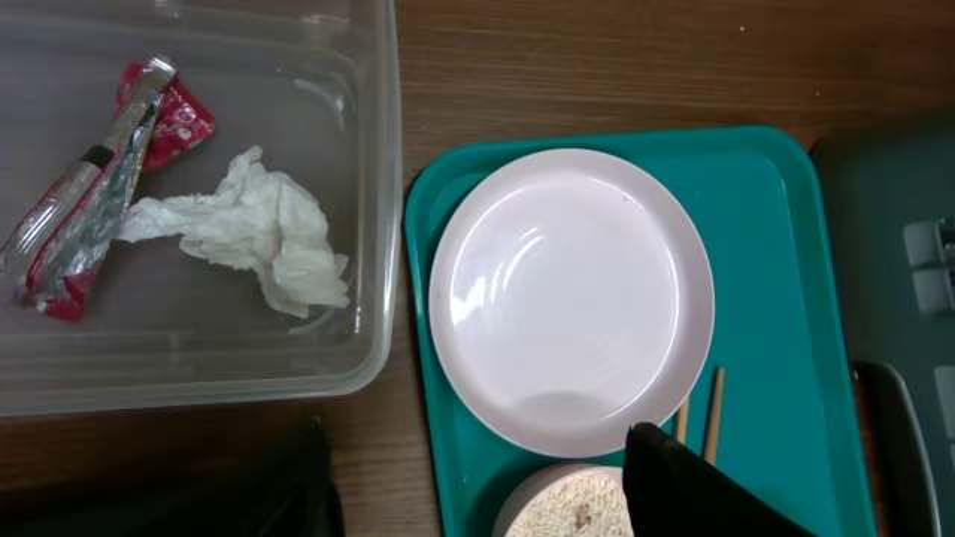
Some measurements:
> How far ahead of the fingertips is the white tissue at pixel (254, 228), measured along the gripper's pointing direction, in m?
0.149 metres.
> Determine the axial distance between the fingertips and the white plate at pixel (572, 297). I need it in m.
0.200 metres.
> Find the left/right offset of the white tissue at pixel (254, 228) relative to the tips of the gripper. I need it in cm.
Left by 10.9 centimetres.
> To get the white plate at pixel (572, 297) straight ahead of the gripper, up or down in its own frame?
Down.
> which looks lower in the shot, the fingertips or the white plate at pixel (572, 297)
The fingertips.
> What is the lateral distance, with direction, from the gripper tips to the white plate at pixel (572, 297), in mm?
Right by 59 millimetres.
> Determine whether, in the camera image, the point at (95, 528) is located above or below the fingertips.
Below.
